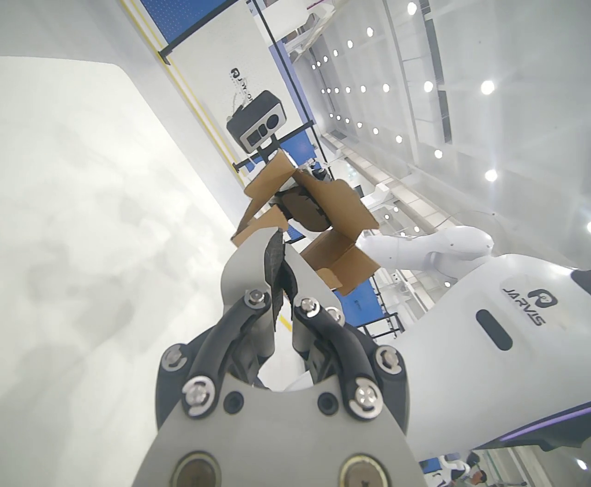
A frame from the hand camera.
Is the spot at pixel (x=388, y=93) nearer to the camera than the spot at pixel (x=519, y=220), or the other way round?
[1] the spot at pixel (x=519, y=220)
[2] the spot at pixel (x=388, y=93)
1
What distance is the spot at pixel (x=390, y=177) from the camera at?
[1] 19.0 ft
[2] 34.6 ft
1
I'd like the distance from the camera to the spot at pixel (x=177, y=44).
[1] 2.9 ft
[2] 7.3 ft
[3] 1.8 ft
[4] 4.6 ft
2
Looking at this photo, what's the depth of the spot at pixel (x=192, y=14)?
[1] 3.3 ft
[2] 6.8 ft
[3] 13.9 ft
2
